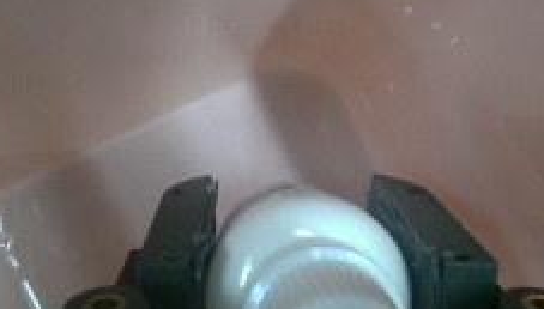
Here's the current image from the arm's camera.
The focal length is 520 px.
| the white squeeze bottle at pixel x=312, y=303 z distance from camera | 0.06 m |
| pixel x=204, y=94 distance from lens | 0.15 m |
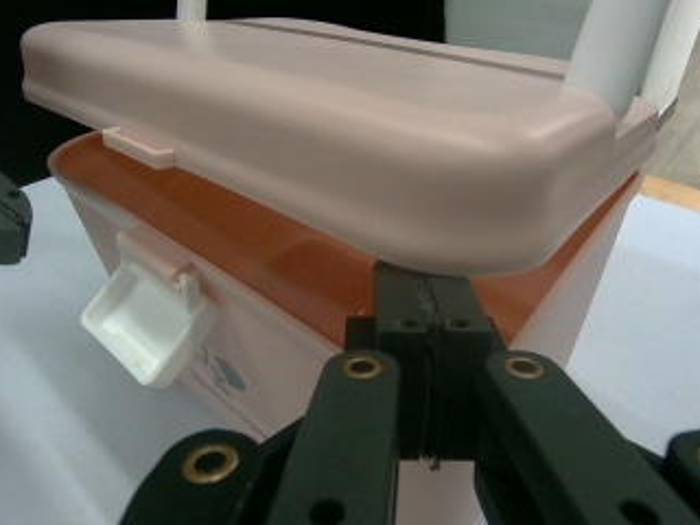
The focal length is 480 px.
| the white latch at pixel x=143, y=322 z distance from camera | 0.16 m |
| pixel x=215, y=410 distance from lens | 0.24 m |
